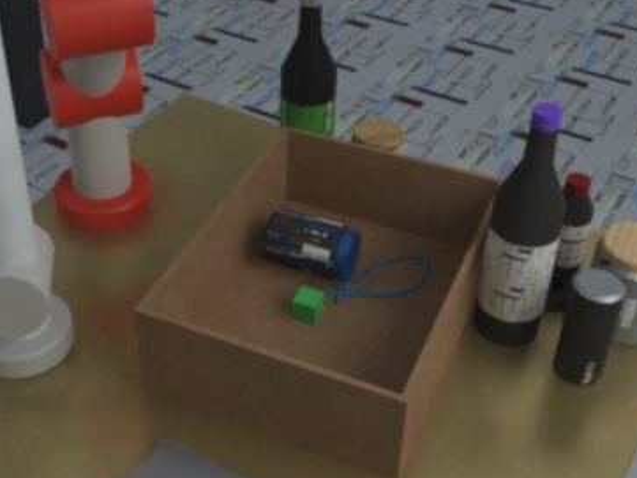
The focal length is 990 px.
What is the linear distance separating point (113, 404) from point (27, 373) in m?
0.110

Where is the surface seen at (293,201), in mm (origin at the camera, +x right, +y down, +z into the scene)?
(-35, -52, 1398)

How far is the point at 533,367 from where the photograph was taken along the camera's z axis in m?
1.175

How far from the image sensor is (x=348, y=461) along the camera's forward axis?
3.437ft

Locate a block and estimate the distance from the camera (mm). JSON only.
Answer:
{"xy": [307, 306], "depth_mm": 1190}

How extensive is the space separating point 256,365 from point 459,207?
40.7cm

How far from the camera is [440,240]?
1340 mm

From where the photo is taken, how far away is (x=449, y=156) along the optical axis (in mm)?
2944

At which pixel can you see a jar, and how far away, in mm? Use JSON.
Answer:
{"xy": [311, 244], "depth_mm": 1231}

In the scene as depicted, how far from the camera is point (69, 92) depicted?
3.948ft

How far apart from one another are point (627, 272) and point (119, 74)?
2.087ft

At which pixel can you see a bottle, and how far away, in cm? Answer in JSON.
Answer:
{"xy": [523, 239], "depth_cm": 109.8}

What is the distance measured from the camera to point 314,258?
1231 mm

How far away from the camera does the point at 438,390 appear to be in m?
1.140

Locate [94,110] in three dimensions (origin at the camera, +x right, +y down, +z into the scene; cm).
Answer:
(-28.4, -16.3, 123.1)

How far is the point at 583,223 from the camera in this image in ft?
4.104
